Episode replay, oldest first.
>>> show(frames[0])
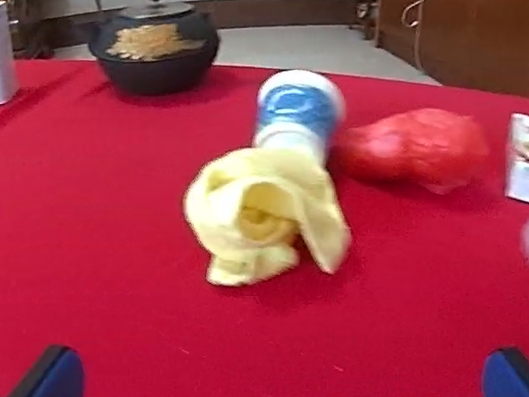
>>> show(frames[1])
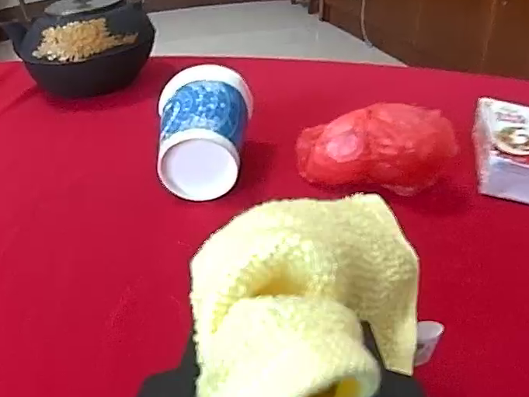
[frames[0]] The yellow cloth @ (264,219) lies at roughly 25.9 centimeters from the camera.
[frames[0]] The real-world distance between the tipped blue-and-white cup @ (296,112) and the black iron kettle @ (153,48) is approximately 21.6 centimeters.
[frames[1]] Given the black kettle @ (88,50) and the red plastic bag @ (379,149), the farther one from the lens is the black kettle.
